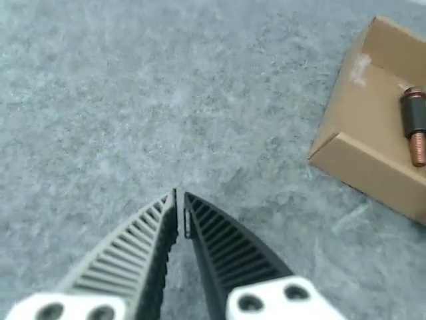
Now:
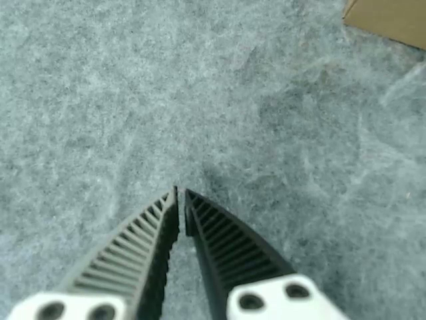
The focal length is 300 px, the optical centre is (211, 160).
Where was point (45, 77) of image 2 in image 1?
[62, 156]
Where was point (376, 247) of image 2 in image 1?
out of view
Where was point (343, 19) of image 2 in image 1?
[308, 159]
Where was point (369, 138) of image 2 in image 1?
[322, 258]
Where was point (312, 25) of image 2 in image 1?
[285, 159]
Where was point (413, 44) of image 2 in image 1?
[359, 189]
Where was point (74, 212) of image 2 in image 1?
[55, 284]
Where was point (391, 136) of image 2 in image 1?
[339, 260]
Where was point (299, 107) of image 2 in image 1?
[270, 221]
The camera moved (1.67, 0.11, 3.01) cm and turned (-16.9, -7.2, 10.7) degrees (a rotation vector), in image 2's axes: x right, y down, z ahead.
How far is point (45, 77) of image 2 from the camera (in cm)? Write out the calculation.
Match in image 1: (62, 156)
Lens distortion: small
Corrected for the turn = (62, 156) rotated by (16.9, 7.2, -10.7) degrees = (96, 92)
Parallax in x = 96 − 45 = 51 px
Pixels from centre = 96 − 211 = -115 px
Depth = (focal length × move right − pixels from centre × move ahead) / parallax = (300 × 1.67 − (-115) × 3.01) / 51 = (501 − (-346.15)) / 51 = 847.15 / 51 = 16.6 cm
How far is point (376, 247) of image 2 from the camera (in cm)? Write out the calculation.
Match in image 1: out of view, so can't triangulate
Estimated depth ≈ 14.6 cm
